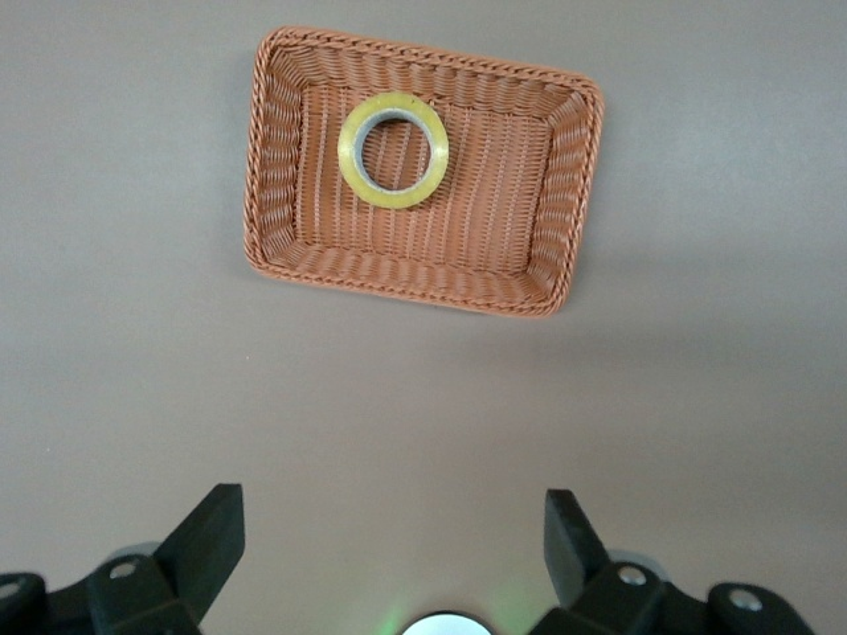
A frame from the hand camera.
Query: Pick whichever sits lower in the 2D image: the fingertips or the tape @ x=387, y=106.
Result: the fingertips
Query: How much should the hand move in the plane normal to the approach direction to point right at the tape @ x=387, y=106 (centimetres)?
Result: left 3.0 centimetres and up 24.5 centimetres
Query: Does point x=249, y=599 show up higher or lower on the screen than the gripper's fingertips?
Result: lower
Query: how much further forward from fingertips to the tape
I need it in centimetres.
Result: approximately 36.2 centimetres
